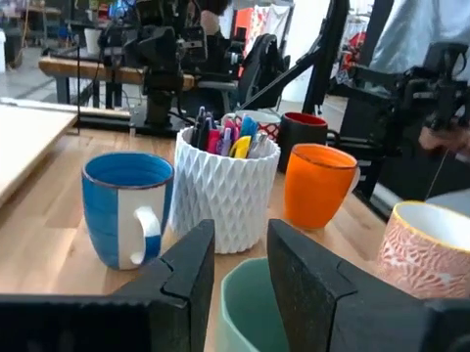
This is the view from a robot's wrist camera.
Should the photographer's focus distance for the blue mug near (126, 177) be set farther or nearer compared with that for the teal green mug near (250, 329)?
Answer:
Farther.
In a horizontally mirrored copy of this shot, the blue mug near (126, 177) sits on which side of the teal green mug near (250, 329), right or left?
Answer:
Right.
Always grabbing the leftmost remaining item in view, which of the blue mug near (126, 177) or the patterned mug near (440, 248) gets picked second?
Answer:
The patterned mug.
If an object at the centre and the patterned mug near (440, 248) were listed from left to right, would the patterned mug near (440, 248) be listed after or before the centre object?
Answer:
After.
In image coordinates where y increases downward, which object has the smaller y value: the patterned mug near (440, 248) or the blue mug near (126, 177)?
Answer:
The blue mug.
